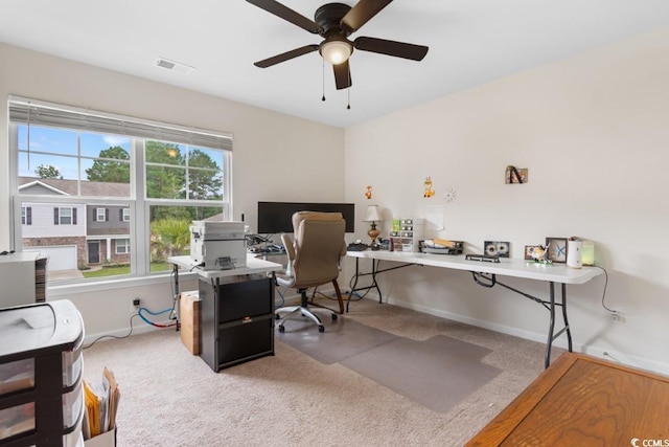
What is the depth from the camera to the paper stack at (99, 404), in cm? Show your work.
Edges: (103, 368), (103, 434)
Actual size across the view ≈ 27.6 cm
Size in pixels = 434 − 368 = 66 px
Focal length ≈ 320 px
Depth = focal length × actual size ÷ size in pixels = 320 × 27.6 ÷ 66 = 133.8 cm
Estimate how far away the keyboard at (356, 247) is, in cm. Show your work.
Edges: (347, 246), (368, 247)
Actual size across the view ≈ 25.6 cm
Size in pixels = √((368 − 347)² + (247 − 246)²) = 21 px
Depth = focal length × actual size ÷ size in pixels = 320 × 25.6 ÷ 21 = 390.1 cm
